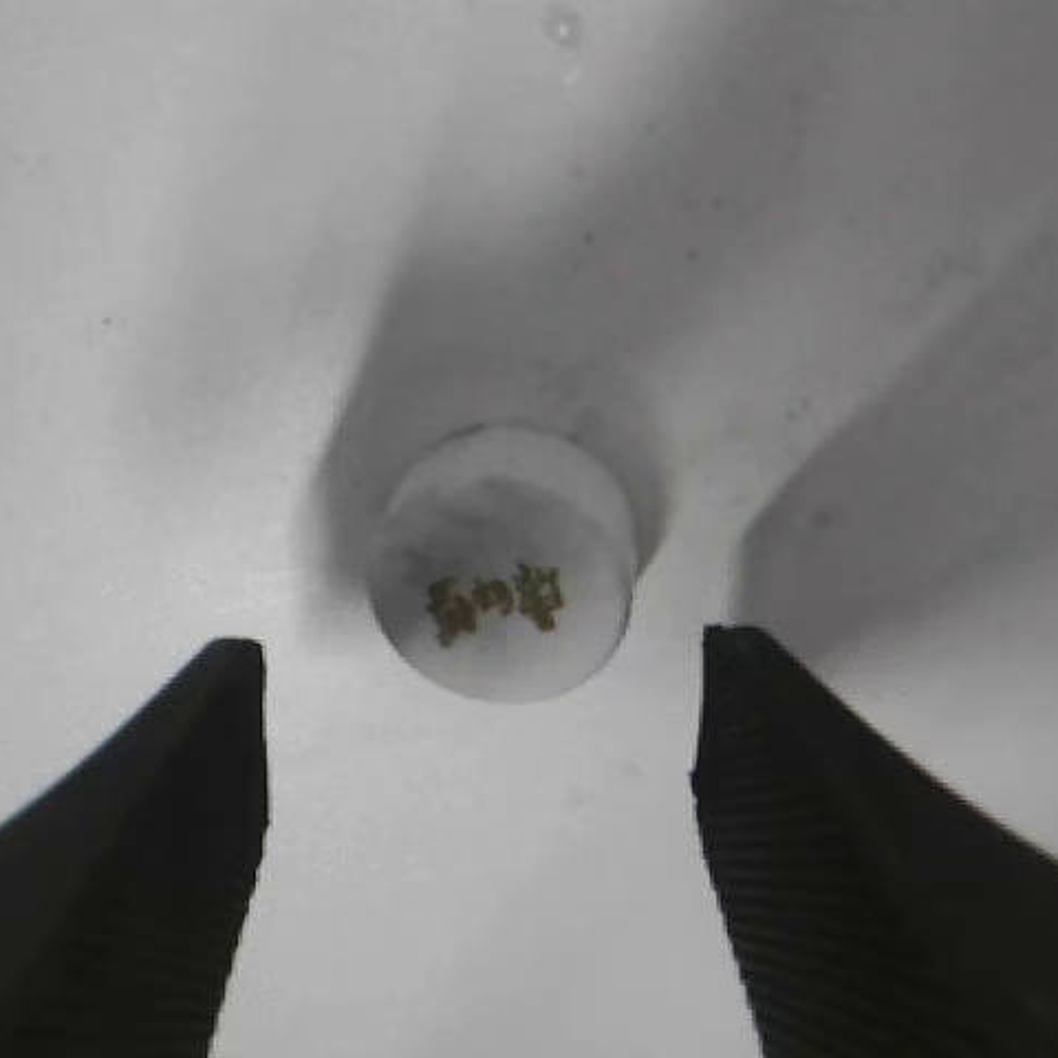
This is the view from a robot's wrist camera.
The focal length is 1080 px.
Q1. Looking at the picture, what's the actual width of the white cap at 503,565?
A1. 2.7cm

